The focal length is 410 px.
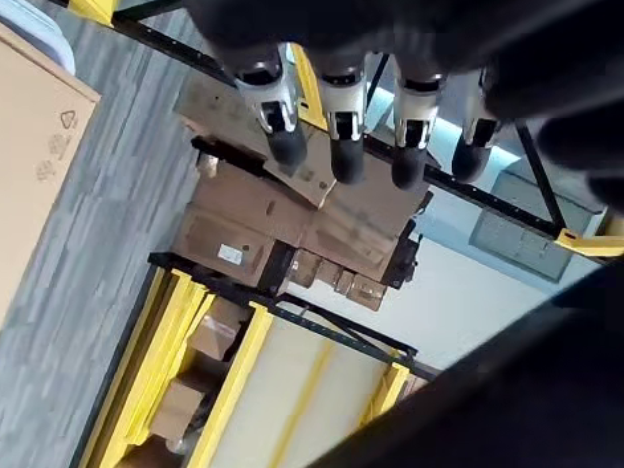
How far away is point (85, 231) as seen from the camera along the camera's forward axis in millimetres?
1443

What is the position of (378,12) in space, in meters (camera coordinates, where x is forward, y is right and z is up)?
(0.065, 0.010, 0.032)

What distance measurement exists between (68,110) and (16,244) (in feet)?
0.466

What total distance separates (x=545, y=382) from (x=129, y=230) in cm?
175.0

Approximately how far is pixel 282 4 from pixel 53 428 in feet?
6.907

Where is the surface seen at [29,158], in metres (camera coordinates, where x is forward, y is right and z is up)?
(0.420, -0.252, 0.065)

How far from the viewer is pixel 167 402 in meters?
1.882

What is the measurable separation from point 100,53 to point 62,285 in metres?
0.720

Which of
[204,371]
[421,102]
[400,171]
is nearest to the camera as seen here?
[421,102]

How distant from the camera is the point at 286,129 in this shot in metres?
0.145

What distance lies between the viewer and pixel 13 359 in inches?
52.93

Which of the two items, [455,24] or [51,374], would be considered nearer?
[455,24]

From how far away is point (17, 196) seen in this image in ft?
1.402

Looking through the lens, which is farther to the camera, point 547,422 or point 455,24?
point 547,422

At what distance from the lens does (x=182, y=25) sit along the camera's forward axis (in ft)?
4.955

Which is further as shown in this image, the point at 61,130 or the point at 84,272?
the point at 84,272

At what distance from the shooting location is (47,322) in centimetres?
143.1

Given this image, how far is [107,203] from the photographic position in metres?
1.504

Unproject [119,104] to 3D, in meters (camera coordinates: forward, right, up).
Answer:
(1.375, -0.561, 0.375)

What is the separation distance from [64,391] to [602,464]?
6.481 feet

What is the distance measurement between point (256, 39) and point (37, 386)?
1803 millimetres

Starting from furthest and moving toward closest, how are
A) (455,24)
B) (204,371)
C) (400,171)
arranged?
(204,371) → (400,171) → (455,24)

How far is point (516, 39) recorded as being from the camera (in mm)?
67
